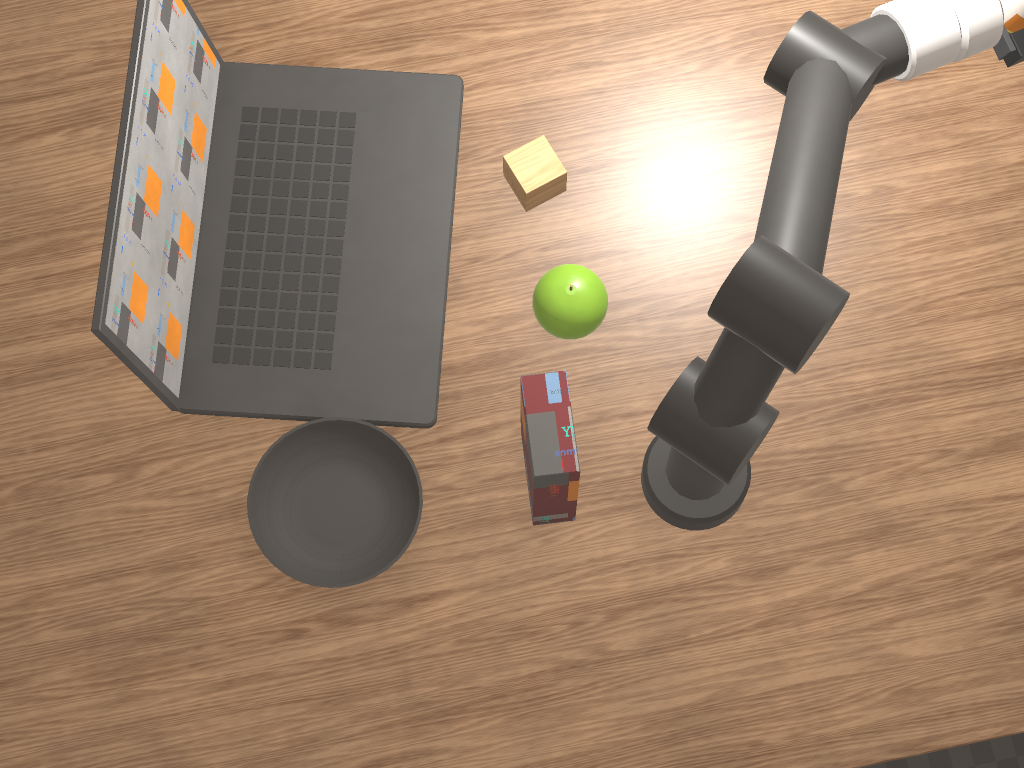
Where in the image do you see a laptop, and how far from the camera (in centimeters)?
[278, 232], 181.9 centimeters

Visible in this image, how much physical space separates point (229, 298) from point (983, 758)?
91.6 cm

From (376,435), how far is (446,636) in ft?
0.633

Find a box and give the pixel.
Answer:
[549,447]

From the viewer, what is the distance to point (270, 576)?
1730 millimetres

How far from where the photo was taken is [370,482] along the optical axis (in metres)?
1.752

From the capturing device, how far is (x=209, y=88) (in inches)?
72.15

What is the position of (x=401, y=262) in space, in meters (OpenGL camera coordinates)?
(-0.105, 0.115, -1.810)

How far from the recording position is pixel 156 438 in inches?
69.71

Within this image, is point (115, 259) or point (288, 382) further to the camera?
point (288, 382)

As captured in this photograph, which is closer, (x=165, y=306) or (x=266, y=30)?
(x=165, y=306)

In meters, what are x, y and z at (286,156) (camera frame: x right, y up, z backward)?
(-0.217, 0.219, -1.843)

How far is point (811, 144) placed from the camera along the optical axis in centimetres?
157.2

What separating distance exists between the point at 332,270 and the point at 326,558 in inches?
10.87

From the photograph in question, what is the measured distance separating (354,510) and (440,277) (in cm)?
23.7

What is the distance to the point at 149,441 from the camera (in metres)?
1.770

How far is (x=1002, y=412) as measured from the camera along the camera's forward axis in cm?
177.3

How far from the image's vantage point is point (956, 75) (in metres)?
1.879

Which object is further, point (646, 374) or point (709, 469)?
point (646, 374)
